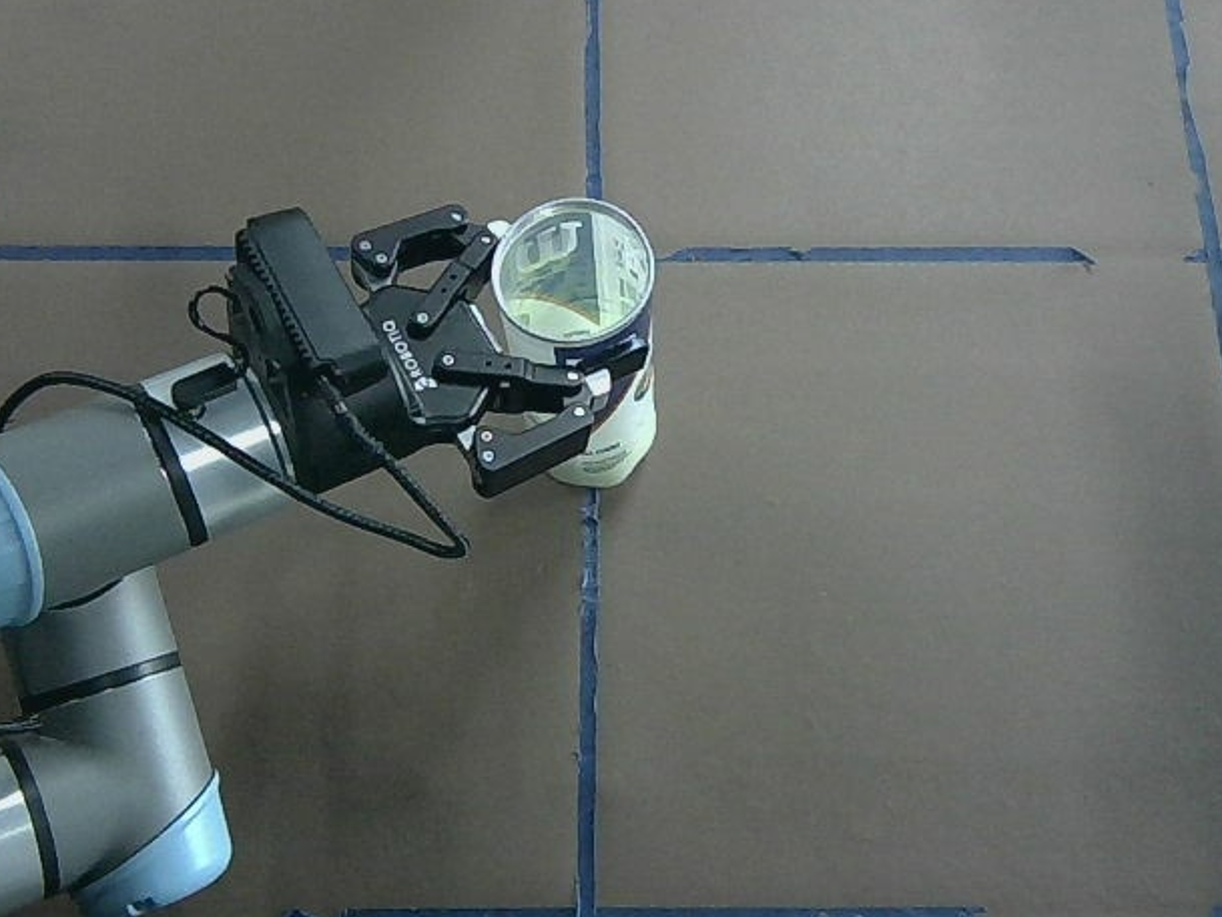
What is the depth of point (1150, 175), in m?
0.924
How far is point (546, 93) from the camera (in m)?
0.938
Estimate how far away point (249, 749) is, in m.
0.788
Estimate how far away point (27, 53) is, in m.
0.943
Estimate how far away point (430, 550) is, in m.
0.824
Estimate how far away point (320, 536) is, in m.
0.829
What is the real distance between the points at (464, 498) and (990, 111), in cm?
43.4
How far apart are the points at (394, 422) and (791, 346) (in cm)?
33.5
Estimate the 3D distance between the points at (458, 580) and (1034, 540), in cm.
34.1
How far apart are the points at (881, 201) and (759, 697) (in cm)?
33.4
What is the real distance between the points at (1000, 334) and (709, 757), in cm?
32.3
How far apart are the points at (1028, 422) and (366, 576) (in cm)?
41.1
